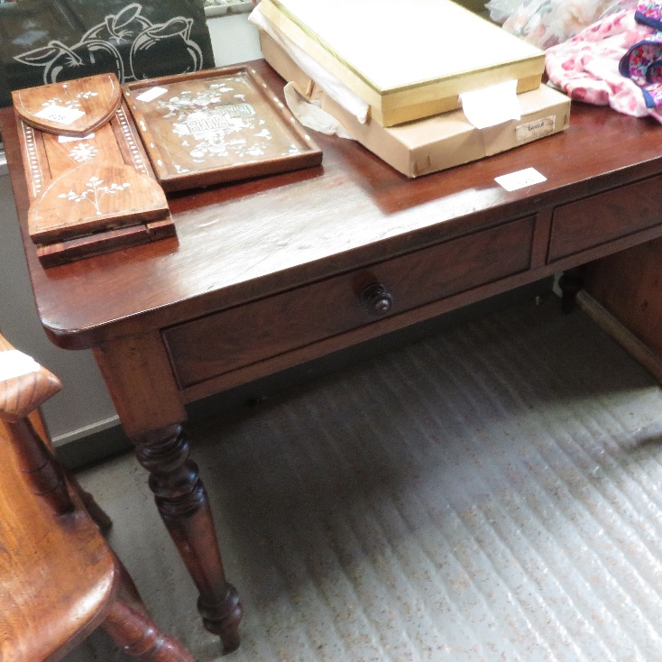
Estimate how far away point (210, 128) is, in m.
0.885
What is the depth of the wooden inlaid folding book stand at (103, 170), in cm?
73.2
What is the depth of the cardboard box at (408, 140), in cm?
85.4
